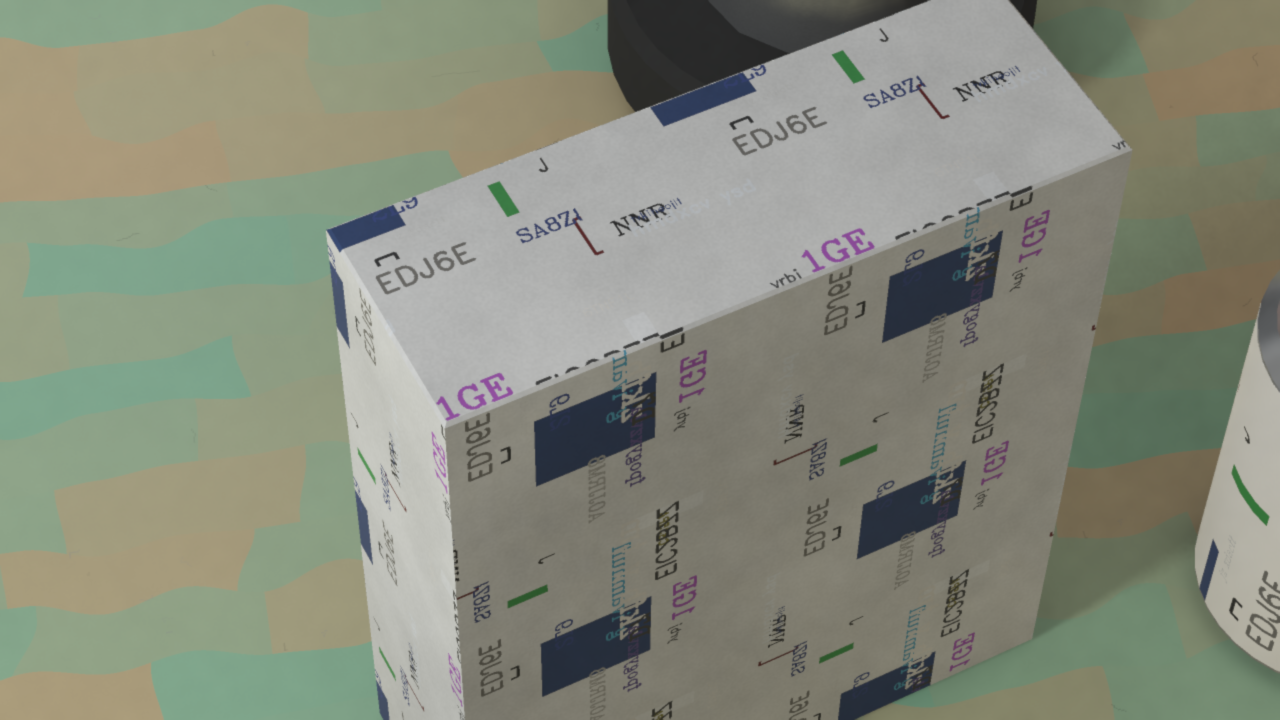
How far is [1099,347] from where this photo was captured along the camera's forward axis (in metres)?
0.883

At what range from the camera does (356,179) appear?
920 mm

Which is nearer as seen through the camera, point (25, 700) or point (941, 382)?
point (941, 382)

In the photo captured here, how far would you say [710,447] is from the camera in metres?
0.671

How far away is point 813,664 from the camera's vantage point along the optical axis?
0.770m

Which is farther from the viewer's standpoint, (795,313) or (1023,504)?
(1023,504)

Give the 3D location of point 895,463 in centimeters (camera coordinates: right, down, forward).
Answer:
(6.0, 2.4, 71.5)

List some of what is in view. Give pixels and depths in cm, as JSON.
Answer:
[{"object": "box", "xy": [733, 386], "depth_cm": 65.7}]

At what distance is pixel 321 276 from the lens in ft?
2.941

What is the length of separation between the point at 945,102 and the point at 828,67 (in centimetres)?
2.7

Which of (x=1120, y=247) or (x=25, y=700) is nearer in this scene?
(x=25, y=700)

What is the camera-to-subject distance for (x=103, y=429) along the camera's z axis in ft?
2.827

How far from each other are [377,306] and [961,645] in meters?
0.235

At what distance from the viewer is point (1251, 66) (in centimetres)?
95.2

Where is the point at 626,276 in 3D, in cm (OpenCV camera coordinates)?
(-0.3, -1.8, 64.0)

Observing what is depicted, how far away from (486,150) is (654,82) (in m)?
0.057

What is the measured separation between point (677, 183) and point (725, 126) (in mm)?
20

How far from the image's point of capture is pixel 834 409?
26.94 inches
